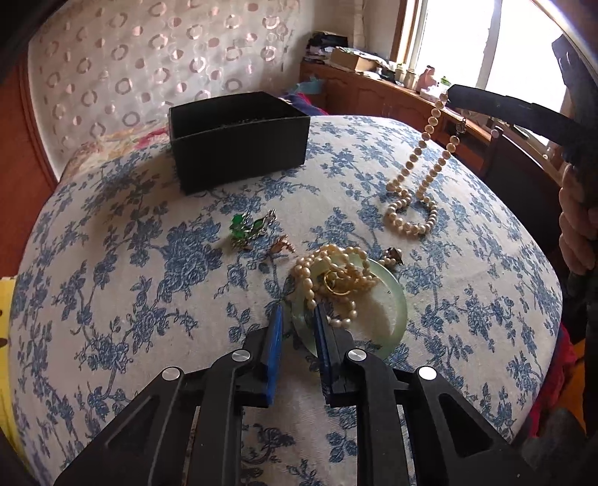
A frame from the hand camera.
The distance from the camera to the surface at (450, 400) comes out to 5 cm.
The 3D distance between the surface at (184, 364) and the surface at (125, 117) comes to 215 cm.
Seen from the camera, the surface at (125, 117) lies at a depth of 124 cm.
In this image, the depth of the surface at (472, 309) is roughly 14 cm.
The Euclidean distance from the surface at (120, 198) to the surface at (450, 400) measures 29 cm.
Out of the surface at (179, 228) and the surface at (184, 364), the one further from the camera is the surface at (179, 228).
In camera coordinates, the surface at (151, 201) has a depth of 18 cm.
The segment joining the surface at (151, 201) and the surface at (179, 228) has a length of 6 cm.
